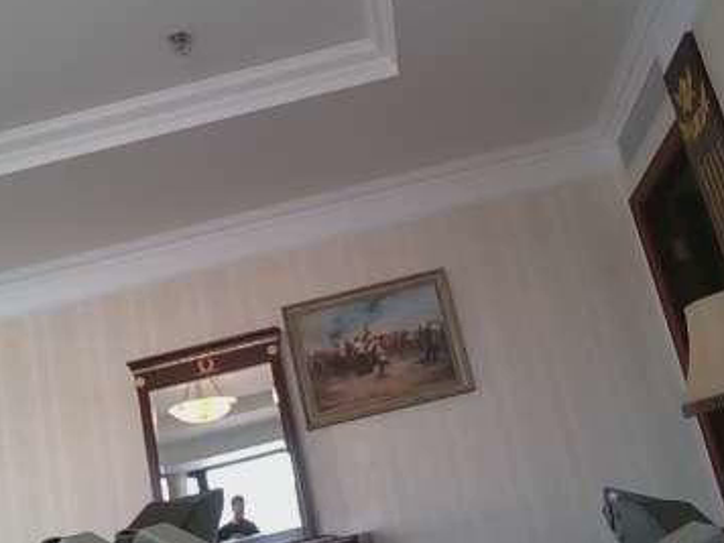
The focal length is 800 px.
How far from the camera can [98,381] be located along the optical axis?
3865 mm

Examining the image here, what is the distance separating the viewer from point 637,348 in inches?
143.36

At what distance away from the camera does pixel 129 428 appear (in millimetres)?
3780

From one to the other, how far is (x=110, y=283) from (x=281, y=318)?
893mm

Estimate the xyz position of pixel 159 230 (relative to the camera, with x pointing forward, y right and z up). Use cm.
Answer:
(392.7, -98.5, 19.5)

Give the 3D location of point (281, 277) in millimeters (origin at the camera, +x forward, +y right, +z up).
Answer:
(3921, -391, -34)

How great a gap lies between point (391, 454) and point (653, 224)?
1606 millimetres

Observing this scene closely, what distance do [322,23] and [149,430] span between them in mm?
2010

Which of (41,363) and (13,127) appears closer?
(13,127)

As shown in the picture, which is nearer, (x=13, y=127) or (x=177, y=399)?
(x=13, y=127)

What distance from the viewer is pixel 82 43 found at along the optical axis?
2711 mm

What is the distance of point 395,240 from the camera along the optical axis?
391.7 cm

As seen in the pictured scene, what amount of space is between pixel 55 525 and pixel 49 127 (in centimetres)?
182.6

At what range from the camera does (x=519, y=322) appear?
12.262ft

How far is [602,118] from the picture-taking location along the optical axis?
3810 millimetres

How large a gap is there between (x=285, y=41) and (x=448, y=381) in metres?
1.676

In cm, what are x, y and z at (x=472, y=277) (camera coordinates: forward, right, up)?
(382.2, 53.2, -3.2)

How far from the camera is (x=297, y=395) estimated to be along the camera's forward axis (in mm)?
3749

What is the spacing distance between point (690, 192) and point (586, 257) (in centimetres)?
56.7

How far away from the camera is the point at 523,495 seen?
3.501 m

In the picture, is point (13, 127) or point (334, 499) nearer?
point (13, 127)
